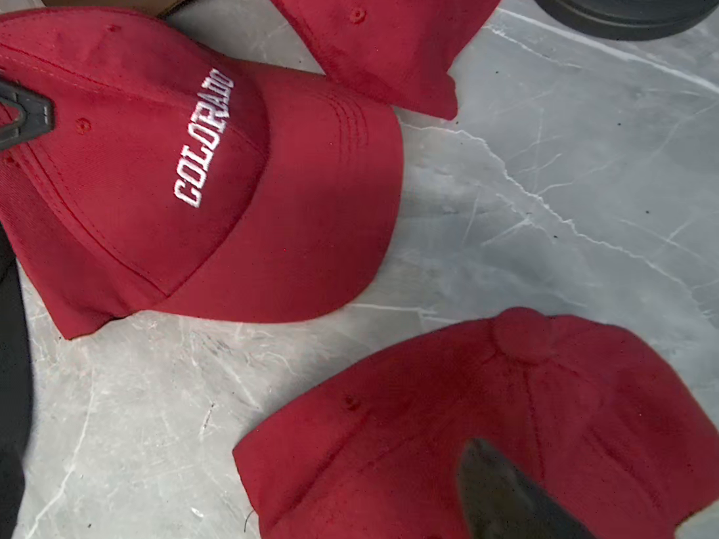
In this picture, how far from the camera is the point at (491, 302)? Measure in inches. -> 10.6 in
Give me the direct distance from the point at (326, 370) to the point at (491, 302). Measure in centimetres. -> 9.5 cm
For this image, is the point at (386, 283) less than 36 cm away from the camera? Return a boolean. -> True
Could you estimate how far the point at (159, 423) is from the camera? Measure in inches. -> 9.4 in
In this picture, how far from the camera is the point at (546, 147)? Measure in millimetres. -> 293 mm
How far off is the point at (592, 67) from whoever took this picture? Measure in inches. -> 12.1 in
